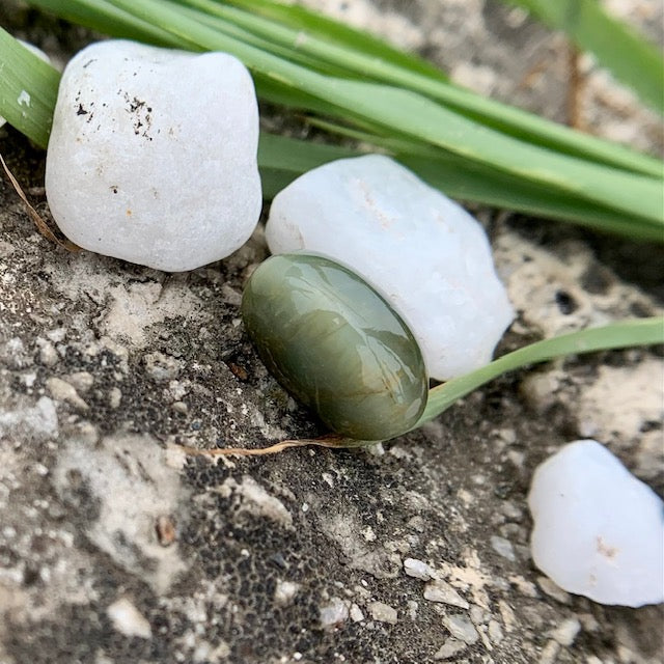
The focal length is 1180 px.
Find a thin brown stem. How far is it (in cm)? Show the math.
Position in the image: (277, 446)
Endpoints: (175, 446), (368, 442)
Apparent span = sqrt((368 - 175)^2 + (446 - 442)^2) = 193 px
Physical span ≈ 1.5 cm
Depth = focal length * physical span / apparent span = 1180 * 1.5 / 193 = 9.2 cm
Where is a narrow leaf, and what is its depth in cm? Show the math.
Position in the image: (545, 354)
Endpoints: (429, 397), (663, 319)
Apparent span = sqrt((663 - 429)^2 + (397 - 319)^2) = 247 px
Physical span ≈ 2.1 cm
Depth = focal length * physical span / apparent span = 1180 * 2.1 / 247 = 10.0 cm
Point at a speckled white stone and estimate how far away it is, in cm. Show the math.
Position in the image: (400, 252)
Endpoints: (305, 173), (500, 335)
Apparent span = sqrt((500 - 305)^2 + (335 - 173)^2) = 254 px
Physical span ≈ 2.1 cm
Depth = focal length * physical span / apparent span = 1180 * 2.1 / 254 = 9.8 cm
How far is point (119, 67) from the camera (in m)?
0.092
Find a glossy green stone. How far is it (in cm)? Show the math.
Position in the image: (335, 346)
Endpoints: (258, 267), (412, 424)
Apparent span = sqrt((412 - 258)^2 + (424 - 267)^2) = 220 px
Physical span ≈ 1.7 cm
Depth = focal length * physical span / apparent span = 1180 * 1.7 / 220 = 9.1 cm
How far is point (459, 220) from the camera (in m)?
0.103
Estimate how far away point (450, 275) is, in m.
0.099
